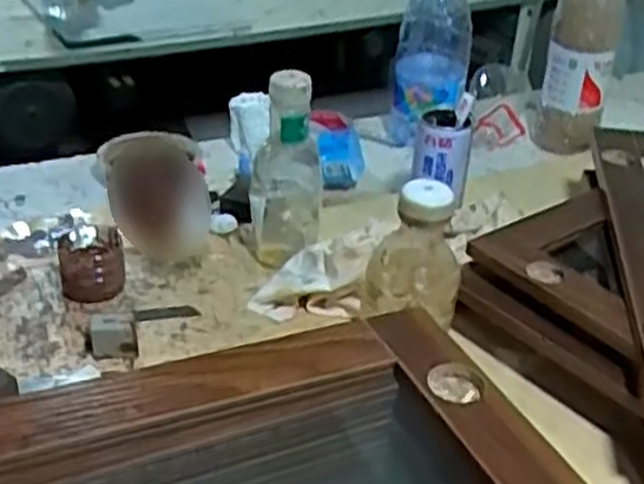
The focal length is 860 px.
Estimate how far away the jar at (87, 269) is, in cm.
84.7
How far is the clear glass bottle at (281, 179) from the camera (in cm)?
83.4
